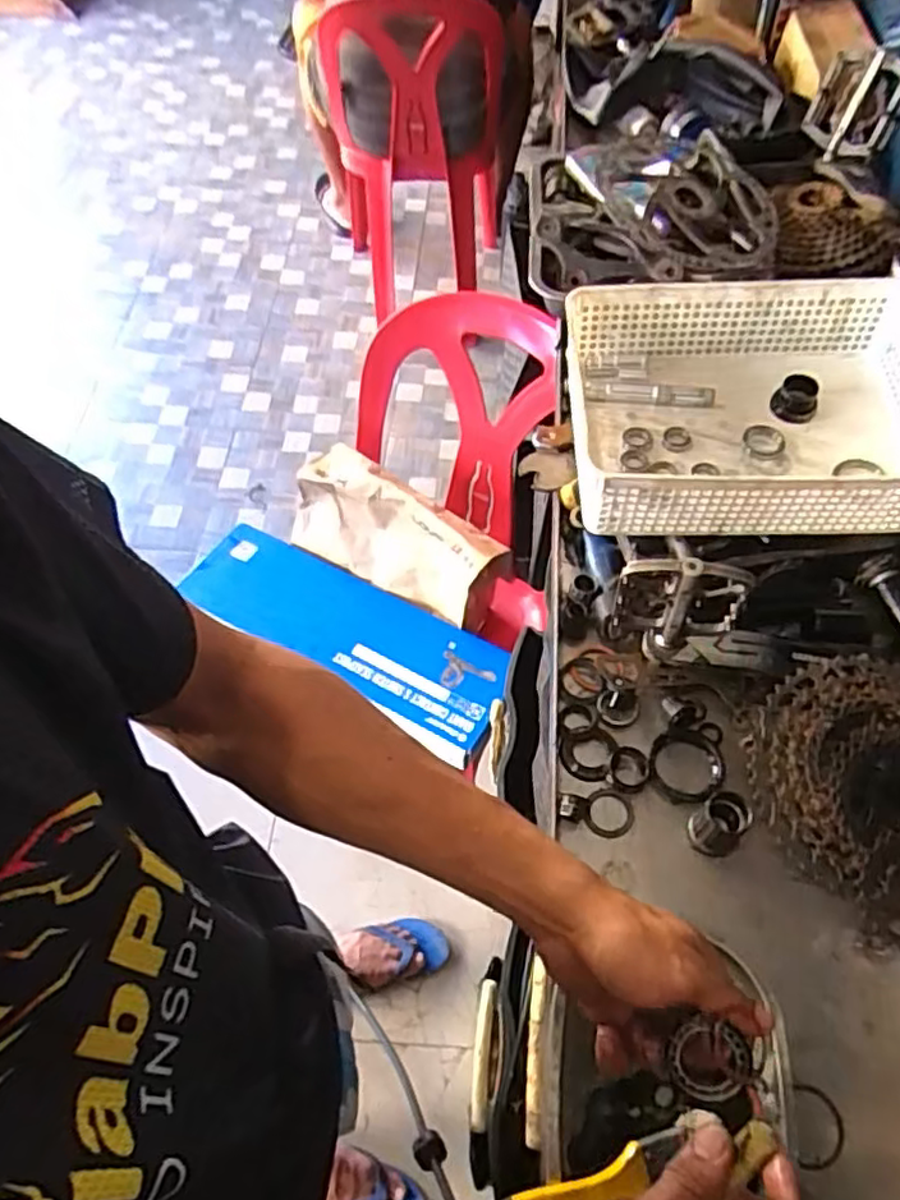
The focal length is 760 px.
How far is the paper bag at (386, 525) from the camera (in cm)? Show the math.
Opposite edges: (296, 477), (490, 583)
True span ≈ 32.0 cm
Span in pixels = sqrt((490 - 296)^2 + (583 - 477)^2) = 221 px
Distance from the camera = focal length * true span / span in pixels = 760 * 32.0 / 221 = 110.0 cm
